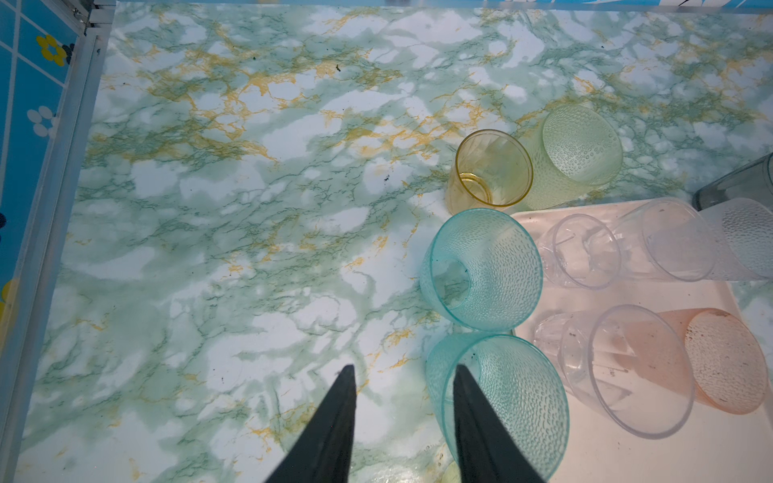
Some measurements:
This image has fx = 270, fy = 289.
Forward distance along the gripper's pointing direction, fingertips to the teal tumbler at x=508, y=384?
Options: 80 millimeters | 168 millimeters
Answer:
80 millimeters
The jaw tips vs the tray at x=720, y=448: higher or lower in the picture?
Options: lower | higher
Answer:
higher
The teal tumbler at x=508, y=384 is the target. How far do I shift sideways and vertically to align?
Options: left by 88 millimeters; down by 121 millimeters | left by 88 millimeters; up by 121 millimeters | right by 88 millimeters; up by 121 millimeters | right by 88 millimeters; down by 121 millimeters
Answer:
right by 88 millimeters; down by 121 millimeters
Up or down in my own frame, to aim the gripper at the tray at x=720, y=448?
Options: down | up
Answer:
down
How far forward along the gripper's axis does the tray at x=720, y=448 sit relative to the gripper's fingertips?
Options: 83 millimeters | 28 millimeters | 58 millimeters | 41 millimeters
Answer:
83 millimeters
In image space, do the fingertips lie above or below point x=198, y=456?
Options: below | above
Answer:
above
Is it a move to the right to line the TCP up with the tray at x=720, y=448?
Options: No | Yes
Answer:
Yes
